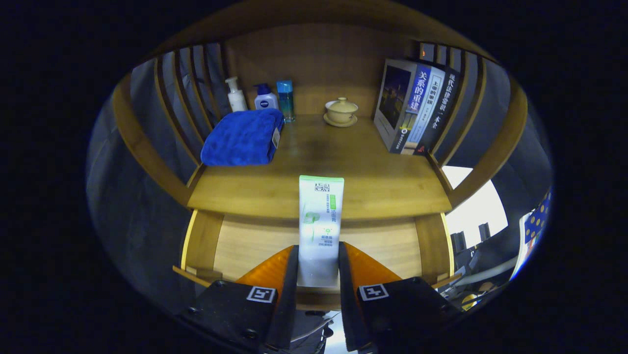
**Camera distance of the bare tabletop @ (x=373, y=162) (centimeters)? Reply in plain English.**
The bare tabletop @ (x=373, y=162) sits 34.2 centimeters from the camera.

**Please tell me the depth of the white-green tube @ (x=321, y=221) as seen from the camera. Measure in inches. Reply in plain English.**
The range from the camera to the white-green tube @ (x=321, y=221) is 5.1 inches.

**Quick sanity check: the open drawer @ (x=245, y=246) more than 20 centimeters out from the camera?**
Yes

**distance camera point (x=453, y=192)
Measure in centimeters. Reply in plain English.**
Point (x=453, y=192) is at a depth of 25.1 centimeters.

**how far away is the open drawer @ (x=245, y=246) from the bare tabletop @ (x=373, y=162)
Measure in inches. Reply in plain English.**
distance from the bare tabletop @ (x=373, y=162) to the open drawer @ (x=245, y=246) is roughly 14.9 inches

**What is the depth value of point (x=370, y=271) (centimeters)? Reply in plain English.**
Measured from the camera, point (x=370, y=271) is 8.7 centimeters away.

